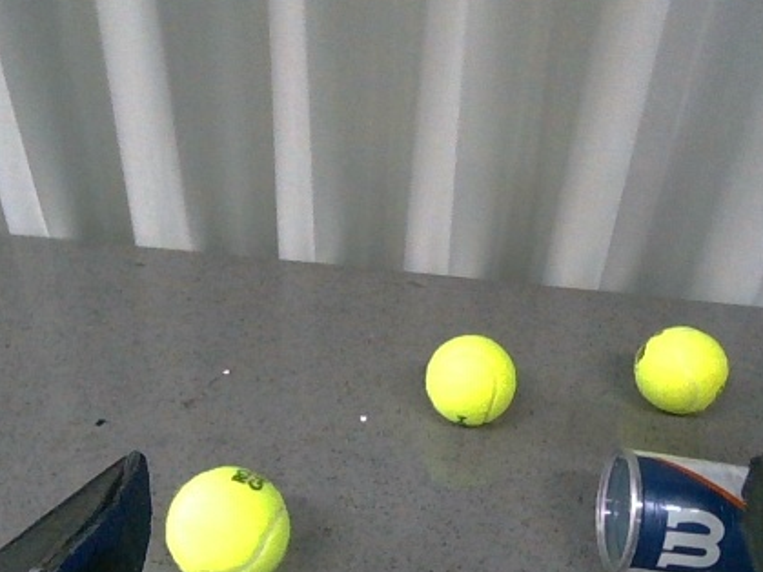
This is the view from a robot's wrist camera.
Which direction of camera yaw, right or left, would take the yellow ball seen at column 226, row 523 farther from the middle of the image?
right
Judged from the camera's view, is the sentence 'the yellow ball is not on the gripper's left' true or false?
false
